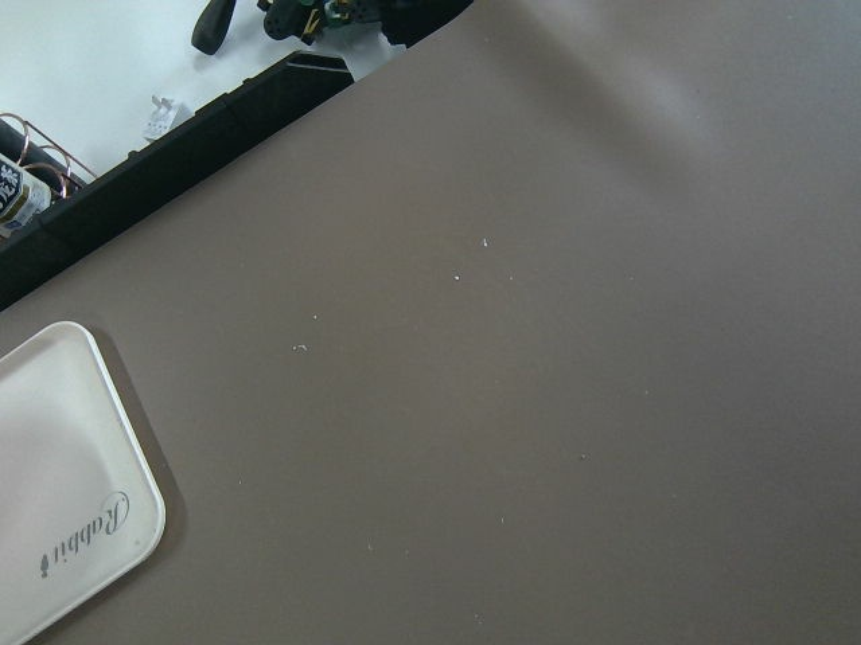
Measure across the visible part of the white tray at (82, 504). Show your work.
Actual size ≈ 21.6 cm
Edges: (82, 328), (82, 601)
Apparent size = 601 - 328 = 273 px
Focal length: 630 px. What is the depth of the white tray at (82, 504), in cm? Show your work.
Distance = focal length × actual size / apparent size = 630 × 21.6 / 273 = 49.8 cm
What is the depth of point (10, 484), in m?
0.51
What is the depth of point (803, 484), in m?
0.40
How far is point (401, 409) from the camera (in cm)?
46.3
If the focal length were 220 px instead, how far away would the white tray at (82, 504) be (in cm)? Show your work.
Distance = focal length × actual size / apparent size = 220 × 21.6 / 273 = 17.4 cm
